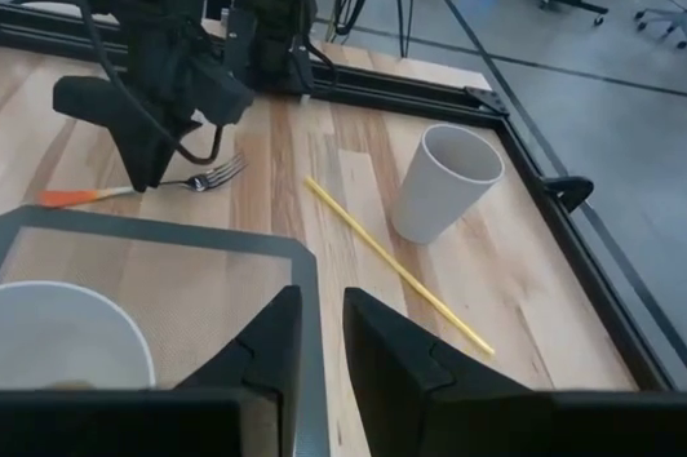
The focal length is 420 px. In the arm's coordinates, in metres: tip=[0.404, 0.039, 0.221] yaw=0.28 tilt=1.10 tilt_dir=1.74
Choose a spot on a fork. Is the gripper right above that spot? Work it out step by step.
Fork: pixel (180, 181)
Spot straight below the gripper: below the image
Offset right in the image ≈ -0.078 m
Offset up in the image ≈ 0.280 m
Image right, in the arm's axes = (cos(yaw), sin(yaw)) = (cos(0.28), sin(0.28)) = (0.961, 0.276)
Image up, in the arm's axes = (-sin(yaw), cos(yaw)) = (-0.276, 0.961)
Move = offset right · image right + offset up · image up = -0.078 · (0.961, 0.276) + 0.280 · (-0.276, 0.961) = (-0.152, 0.248) m
Goal = tip + move = (0.404, 0.039) + (-0.152, 0.248) = (0.252, 0.287) m
Distance to move = √((-0.152)² + 0.248²) = 0.291 m
Lined up (within 0.02 m)? 0.291 ≥ 0.02, so no
